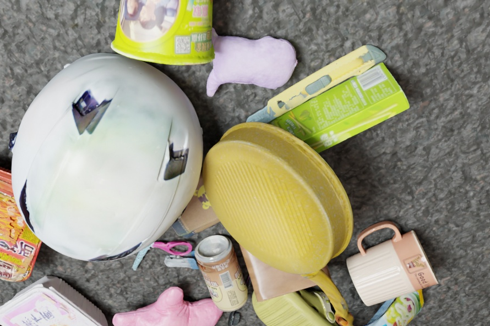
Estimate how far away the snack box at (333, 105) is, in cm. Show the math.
Opposite edges: (294, 135), (398, 83)
Actual span ~ 13.8 cm
Span in the image = sqrt((398 - 294)**2 + (135 - 83)**2) = 116 px
Focal length ~ 510 px
Depth = focal length * actual span / span in the image = 510 * 13.8 / 116 = 60.7 cm
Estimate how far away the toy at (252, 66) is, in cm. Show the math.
Opposite edges: (212, 62), (297, 62)
Actual span ~ 9.9 cm
Span in the image = 297 - 212 = 85 px
Depth = focal length * actual span / span in the image = 510 * 9.9 / 85 = 59.4 cm
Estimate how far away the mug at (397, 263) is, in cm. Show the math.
Opposite edges: (349, 274), (423, 249)
Actual span ~ 11.5 cm
Span in the image = sqrt((423 - 349)**2 + (274 - 249)**2) = 78 px
Depth = focal length * actual span / span in the image = 510 * 11.5 / 78 = 75.2 cm
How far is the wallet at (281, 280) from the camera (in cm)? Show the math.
Opposite edges: (240, 247), (316, 285)
Actual span ~ 12.6 cm
Span in the image = sqrt((316 - 240)**2 + (285 - 247)**2) = 85 px
Depth = focal length * actual span / span in the image = 510 * 12.6 / 85 = 75.6 cm
